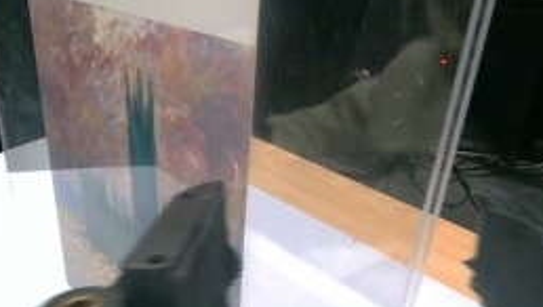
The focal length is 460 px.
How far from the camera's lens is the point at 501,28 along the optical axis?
159.0 cm

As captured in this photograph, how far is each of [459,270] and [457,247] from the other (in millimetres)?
30

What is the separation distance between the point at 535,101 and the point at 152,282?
1.83m

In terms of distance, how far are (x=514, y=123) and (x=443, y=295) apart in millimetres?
1521

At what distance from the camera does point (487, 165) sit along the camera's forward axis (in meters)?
1.75

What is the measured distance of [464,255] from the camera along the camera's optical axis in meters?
0.38

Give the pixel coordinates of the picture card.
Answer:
[148, 123]

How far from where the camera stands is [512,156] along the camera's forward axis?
1.66 meters

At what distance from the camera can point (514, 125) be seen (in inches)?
63.63

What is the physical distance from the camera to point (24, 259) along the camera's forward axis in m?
0.38

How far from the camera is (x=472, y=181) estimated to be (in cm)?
165.5

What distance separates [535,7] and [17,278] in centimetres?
96.1

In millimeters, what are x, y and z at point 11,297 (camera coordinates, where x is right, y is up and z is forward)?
(-188, -106, 344)

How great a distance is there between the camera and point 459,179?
1686 mm

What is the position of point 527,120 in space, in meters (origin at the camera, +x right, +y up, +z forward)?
(0.934, 0.121, 1.599)
